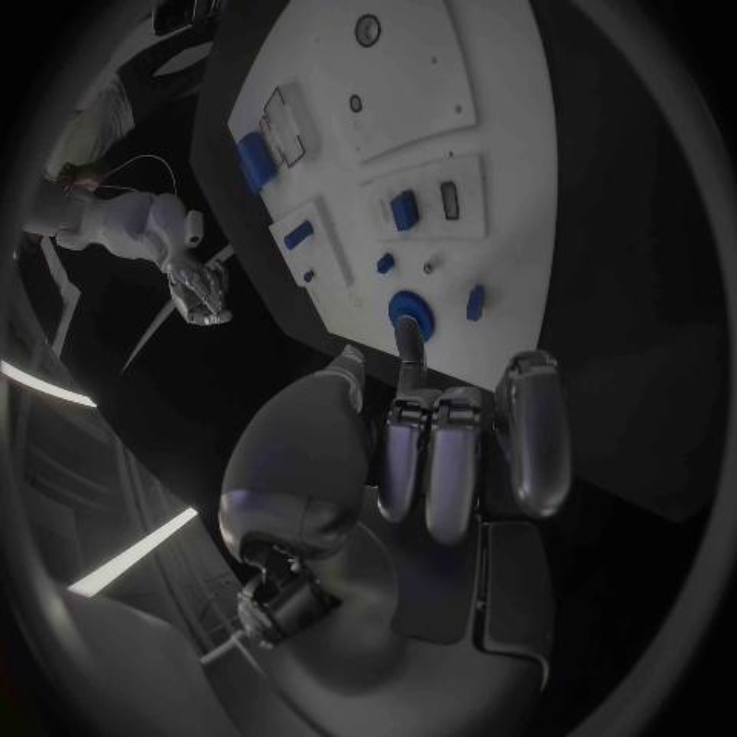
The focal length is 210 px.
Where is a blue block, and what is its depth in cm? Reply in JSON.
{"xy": [403, 208], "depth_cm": 14.0}
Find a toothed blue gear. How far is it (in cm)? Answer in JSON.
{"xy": [406, 303], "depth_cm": 22.8}
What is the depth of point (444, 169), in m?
0.115
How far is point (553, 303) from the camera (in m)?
0.129
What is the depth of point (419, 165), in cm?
13.1
